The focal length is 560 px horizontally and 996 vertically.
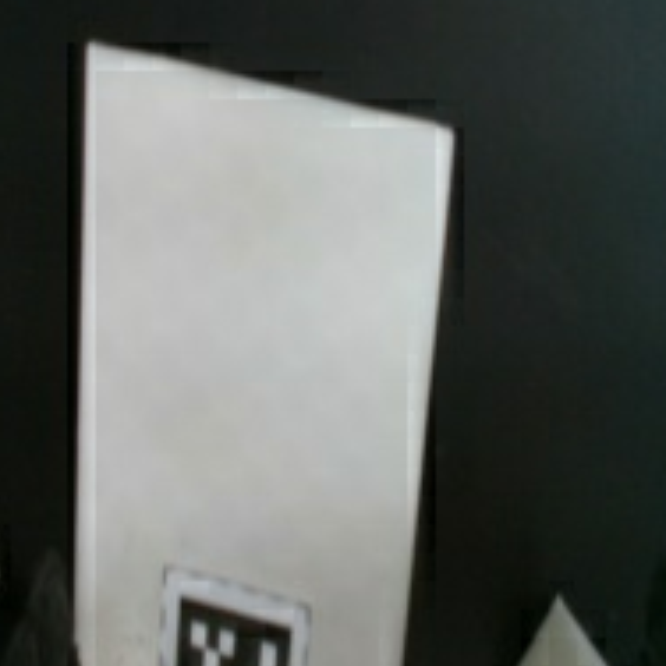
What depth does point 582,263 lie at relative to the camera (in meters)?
0.116

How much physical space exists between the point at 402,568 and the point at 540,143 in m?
0.057

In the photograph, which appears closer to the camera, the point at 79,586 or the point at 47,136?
the point at 79,586

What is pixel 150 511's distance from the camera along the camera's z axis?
0.320ft

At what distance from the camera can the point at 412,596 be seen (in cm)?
12.8

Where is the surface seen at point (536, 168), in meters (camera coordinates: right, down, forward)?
(0.041, -0.019, 0.114)

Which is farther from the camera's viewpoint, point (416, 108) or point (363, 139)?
point (416, 108)

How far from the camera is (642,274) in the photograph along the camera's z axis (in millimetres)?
115

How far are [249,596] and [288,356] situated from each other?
0.025 meters

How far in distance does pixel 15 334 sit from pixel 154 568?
0.181 ft

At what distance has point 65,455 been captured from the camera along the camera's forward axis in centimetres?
13.0

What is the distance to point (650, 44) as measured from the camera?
11.0cm

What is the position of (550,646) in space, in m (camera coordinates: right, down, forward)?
(0.045, 0.037, 0.118)

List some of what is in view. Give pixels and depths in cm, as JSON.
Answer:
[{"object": "long white panel", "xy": [263, 356], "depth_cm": 9.3}, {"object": "black-and-white tag", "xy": [239, 657], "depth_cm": 9.9}, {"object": "black table", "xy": [582, 285], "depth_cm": 11.6}]

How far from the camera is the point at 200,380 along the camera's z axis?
94mm

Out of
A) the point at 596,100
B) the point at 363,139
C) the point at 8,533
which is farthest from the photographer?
the point at 8,533

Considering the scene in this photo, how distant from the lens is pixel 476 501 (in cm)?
12.4
